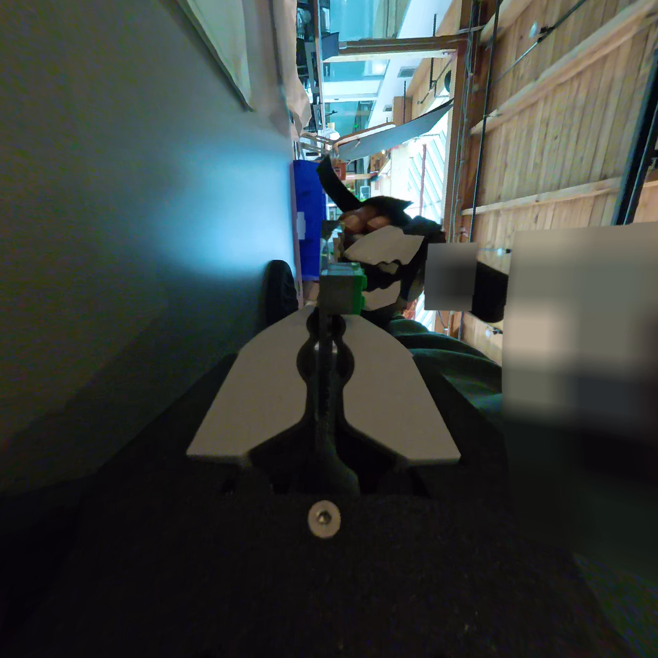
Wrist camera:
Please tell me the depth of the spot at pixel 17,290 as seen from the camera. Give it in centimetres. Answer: About 6.6 centimetres
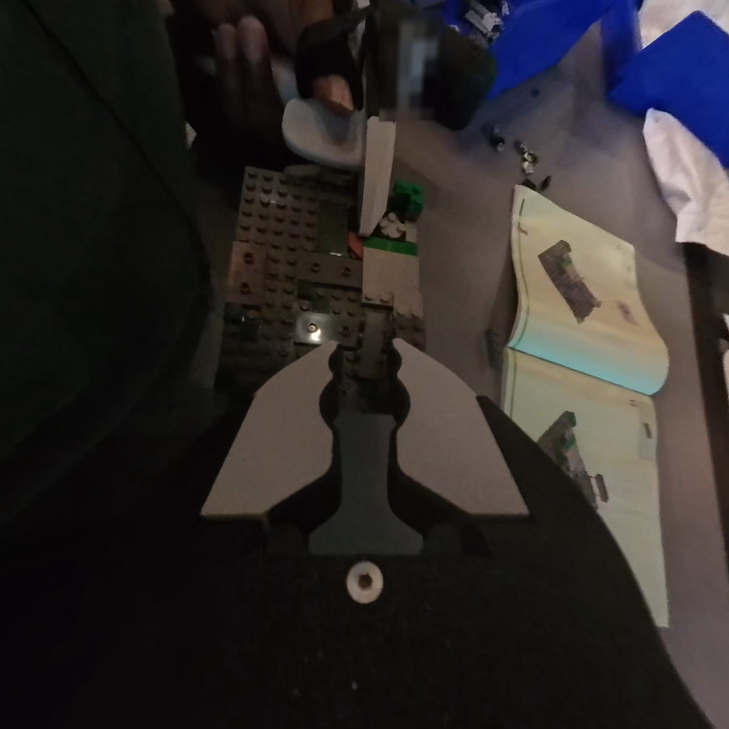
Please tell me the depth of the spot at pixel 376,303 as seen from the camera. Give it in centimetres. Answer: About 16.0 centimetres
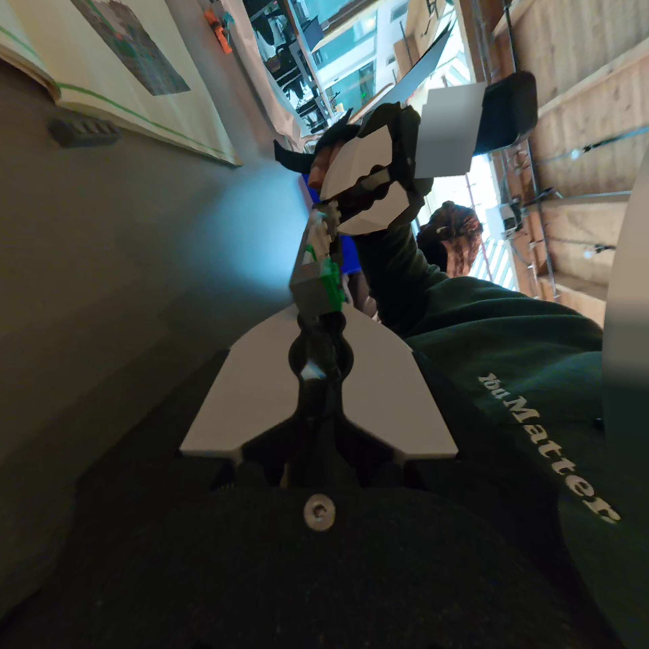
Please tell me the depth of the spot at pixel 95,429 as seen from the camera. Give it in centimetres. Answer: About 10.1 centimetres
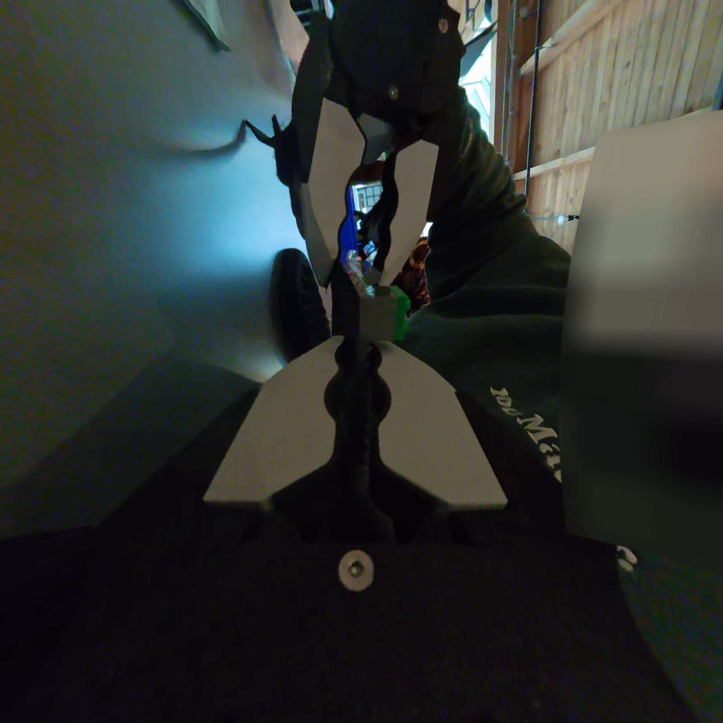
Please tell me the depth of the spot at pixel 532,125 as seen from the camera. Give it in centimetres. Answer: About 400.8 centimetres
